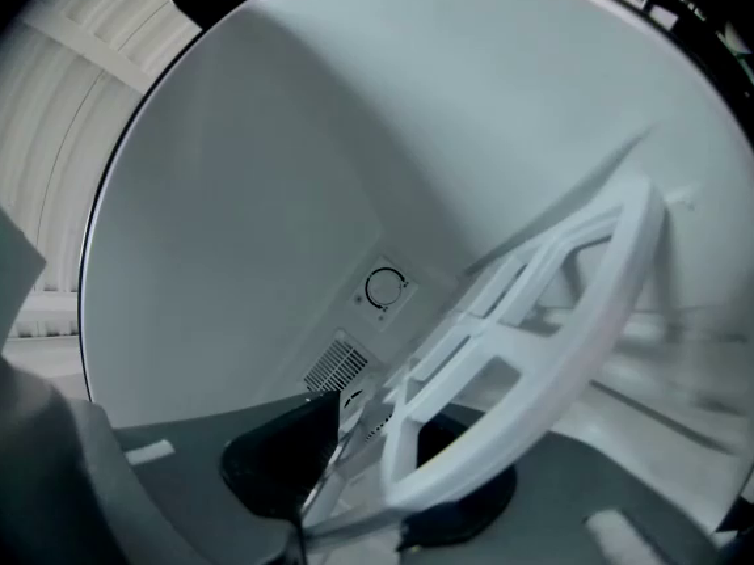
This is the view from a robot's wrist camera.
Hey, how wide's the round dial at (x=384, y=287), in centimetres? 4.5 cm
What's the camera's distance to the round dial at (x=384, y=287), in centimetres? 21.0 cm
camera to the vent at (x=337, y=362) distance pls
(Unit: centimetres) 22.8 cm
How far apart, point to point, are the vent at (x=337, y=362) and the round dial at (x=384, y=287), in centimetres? 10.5 cm
